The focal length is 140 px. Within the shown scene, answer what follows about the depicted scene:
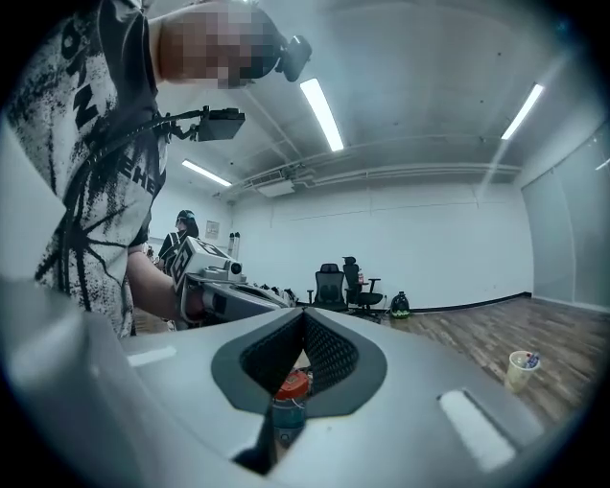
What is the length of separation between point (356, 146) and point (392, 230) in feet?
6.304

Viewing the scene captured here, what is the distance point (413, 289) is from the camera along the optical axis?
2.433 metres

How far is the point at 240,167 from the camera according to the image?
10.607ft

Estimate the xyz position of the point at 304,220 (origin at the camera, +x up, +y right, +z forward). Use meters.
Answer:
(0.607, -0.013, 3.767)

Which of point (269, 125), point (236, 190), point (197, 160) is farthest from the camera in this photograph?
point (236, 190)

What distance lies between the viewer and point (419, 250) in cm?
251.1

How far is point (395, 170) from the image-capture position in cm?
258.8

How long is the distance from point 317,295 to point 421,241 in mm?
2398

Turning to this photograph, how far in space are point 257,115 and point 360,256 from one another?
134.41 inches

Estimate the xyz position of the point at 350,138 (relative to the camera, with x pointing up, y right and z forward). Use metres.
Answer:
(2.155, 0.932, 2.478)

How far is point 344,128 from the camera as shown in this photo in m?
2.269

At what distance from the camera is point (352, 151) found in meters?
2.747

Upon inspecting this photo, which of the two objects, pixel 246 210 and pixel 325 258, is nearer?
pixel 325 258

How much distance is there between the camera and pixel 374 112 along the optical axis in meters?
1.854

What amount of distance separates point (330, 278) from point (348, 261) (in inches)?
23.95

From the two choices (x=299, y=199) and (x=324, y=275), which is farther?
(x=299, y=199)

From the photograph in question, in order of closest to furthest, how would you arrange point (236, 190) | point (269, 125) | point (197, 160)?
point (269, 125), point (197, 160), point (236, 190)

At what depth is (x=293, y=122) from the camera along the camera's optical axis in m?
2.190

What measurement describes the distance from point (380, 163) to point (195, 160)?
14.484 feet

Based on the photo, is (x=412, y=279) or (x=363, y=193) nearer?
(x=412, y=279)

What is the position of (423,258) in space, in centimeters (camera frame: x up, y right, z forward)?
(-30.9, 240.4, 245.2)

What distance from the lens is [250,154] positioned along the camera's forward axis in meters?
2.870

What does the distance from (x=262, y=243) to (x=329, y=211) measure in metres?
2.167
